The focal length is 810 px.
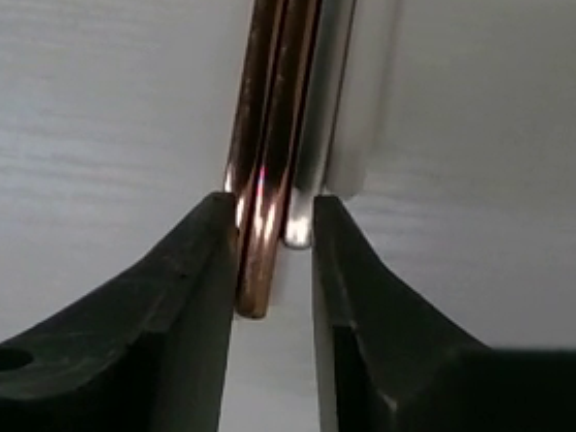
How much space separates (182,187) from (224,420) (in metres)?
0.061

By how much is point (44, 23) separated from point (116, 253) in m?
0.052

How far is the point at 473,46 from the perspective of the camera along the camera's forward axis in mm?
157

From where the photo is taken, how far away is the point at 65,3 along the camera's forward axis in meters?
0.153

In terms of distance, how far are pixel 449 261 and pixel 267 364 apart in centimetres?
4.8

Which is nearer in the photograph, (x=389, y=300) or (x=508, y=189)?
(x=389, y=300)

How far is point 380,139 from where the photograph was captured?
166 millimetres

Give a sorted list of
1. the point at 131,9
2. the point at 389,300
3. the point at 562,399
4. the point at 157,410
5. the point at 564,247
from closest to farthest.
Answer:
the point at 562,399
the point at 157,410
the point at 389,300
the point at 131,9
the point at 564,247

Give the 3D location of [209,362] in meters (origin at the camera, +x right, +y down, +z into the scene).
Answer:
(-0.010, 0.019, 0.109)

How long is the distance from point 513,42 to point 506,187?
0.032 m

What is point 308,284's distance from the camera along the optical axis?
0.182 m

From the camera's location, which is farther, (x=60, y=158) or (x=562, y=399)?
(x=60, y=158)

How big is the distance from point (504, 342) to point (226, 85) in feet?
0.287

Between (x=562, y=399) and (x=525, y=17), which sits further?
(x=525, y=17)

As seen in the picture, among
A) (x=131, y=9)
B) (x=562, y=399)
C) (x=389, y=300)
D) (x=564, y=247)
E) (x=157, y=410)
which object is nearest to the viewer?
(x=562, y=399)

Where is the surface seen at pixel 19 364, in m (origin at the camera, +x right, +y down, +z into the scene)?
(-0.024, 0.013, 0.075)

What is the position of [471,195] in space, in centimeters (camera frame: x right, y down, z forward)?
(3.9, -0.5, 17.2)

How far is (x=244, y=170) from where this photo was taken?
16.6 centimetres

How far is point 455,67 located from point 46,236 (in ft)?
0.306

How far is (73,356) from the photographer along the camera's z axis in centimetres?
7.9

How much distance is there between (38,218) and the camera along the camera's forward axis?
0.175 metres

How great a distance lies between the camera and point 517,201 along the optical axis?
173 millimetres

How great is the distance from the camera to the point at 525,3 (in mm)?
153
